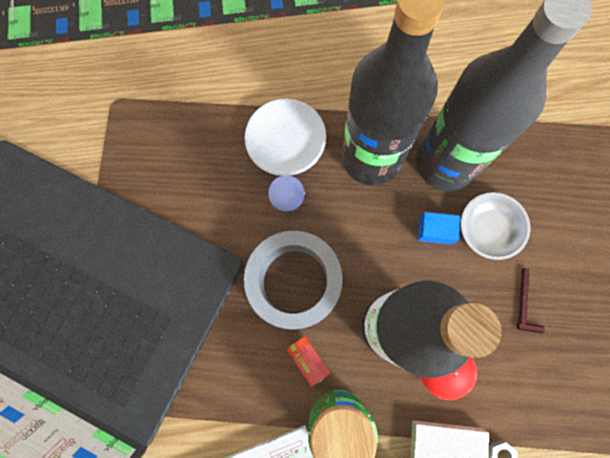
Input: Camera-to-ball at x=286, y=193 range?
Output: 56.1 cm
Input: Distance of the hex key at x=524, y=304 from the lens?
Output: 56.2 cm
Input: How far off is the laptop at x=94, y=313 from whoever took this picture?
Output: 57.1 cm
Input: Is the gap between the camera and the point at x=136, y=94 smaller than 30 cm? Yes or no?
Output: No
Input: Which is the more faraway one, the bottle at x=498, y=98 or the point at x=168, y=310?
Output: The point at x=168, y=310
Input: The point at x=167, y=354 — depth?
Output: 56.0 cm
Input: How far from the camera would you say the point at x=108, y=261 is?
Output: 58.2 cm
